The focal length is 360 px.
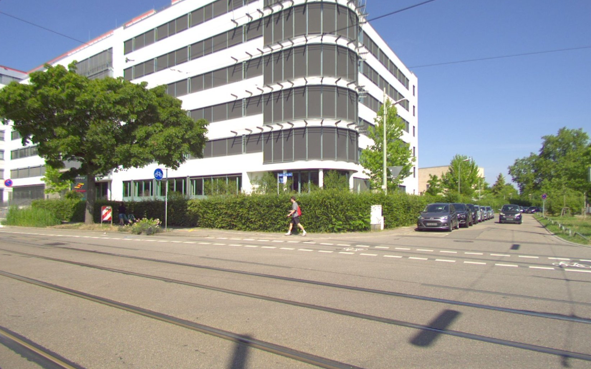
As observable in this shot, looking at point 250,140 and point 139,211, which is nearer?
point 139,211

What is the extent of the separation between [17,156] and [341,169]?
54967 millimetres

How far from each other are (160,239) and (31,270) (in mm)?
7736

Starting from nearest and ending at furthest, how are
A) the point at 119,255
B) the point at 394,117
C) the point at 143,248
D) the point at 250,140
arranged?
the point at 119,255, the point at 143,248, the point at 394,117, the point at 250,140

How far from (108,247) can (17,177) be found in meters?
56.5

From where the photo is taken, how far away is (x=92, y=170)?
2092 cm

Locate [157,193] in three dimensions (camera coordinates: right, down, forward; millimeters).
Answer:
(-14322, 875, 36236)

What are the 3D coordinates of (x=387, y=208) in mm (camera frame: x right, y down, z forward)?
(5087, 1292, 20106)

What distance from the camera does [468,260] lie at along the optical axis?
9.78 metres

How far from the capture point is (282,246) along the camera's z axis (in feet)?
42.1

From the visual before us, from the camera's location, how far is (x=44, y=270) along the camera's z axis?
7770mm

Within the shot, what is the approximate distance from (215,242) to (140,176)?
27020 millimetres

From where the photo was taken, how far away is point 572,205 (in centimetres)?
4894

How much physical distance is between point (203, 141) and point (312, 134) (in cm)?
890

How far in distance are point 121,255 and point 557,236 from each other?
18.9 meters

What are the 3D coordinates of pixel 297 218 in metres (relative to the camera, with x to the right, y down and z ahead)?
(0.08, 1.51, 16.49)

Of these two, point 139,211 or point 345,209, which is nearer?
point 345,209

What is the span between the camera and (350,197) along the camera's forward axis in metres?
18.5

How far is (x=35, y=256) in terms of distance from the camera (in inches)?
397

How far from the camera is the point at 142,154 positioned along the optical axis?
18.0m

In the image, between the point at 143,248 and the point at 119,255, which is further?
the point at 143,248

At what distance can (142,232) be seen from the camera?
18.0m

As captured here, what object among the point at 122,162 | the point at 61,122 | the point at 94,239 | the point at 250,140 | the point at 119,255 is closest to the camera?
the point at 119,255
